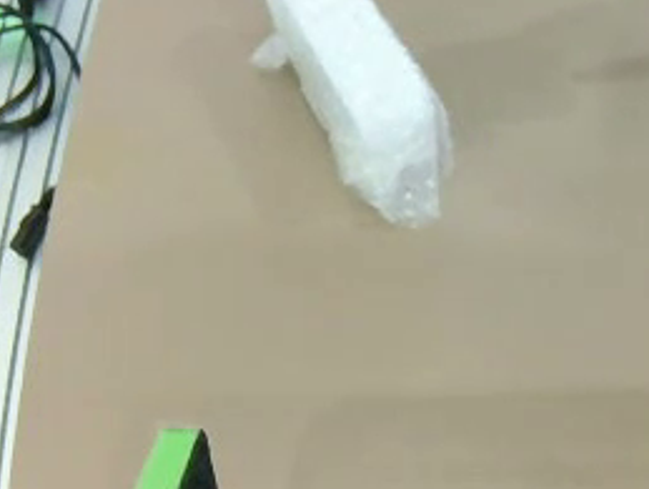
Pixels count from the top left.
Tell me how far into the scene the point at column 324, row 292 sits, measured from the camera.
From where the picture was taken, the point at column 324, row 292 is about 56.1 cm away.
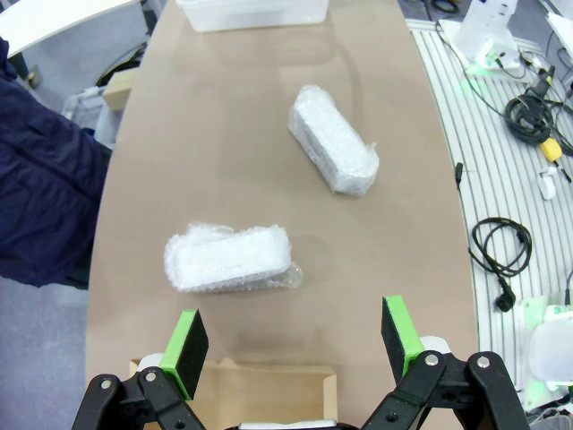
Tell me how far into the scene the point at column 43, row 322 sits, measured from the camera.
From where the picture was taken, the point at column 43, row 322 is about 137.5 cm away.
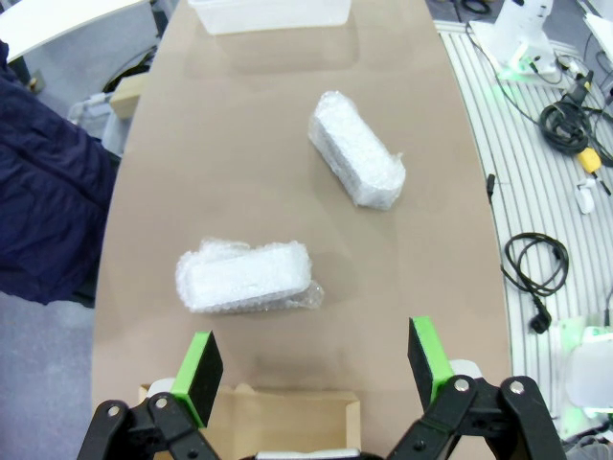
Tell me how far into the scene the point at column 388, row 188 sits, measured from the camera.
From where the picture was taken, the point at column 388, row 188 is about 40.6 cm away.
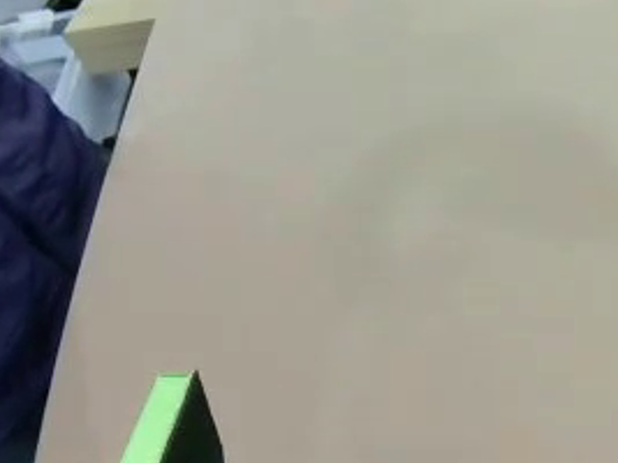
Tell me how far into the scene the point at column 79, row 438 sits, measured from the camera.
From where the picture was taken, the point at column 79, row 438 is about 52.1 cm away.
